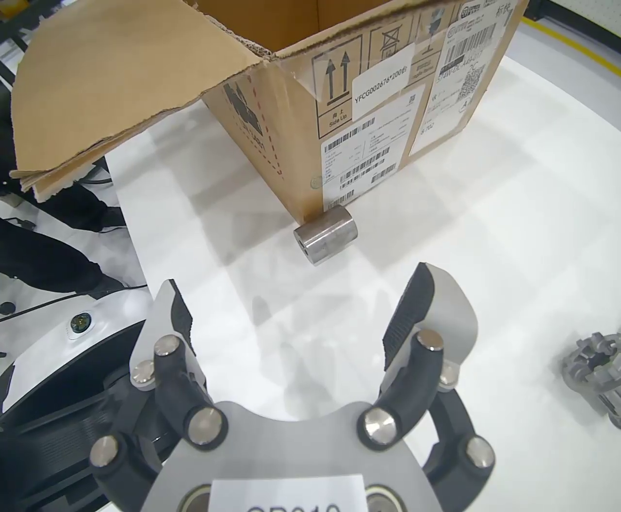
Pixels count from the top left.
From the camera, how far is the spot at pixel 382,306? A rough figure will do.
22 centimetres
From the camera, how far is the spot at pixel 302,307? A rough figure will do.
23 centimetres
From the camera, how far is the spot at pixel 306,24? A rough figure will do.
36 centimetres
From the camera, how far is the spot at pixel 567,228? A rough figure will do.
22 centimetres
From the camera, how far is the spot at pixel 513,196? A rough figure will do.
24 centimetres
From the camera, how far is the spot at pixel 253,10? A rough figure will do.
31 centimetres
